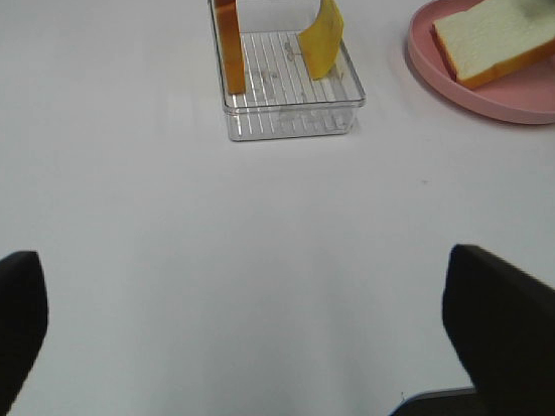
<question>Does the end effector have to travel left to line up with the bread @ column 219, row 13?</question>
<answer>yes</answer>
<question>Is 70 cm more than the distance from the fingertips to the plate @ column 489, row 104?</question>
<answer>yes</answer>
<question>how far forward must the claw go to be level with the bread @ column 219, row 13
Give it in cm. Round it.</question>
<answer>36 cm forward.</answer>
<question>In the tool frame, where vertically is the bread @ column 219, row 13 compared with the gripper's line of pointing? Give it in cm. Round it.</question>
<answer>Approximately 3 cm up.</answer>
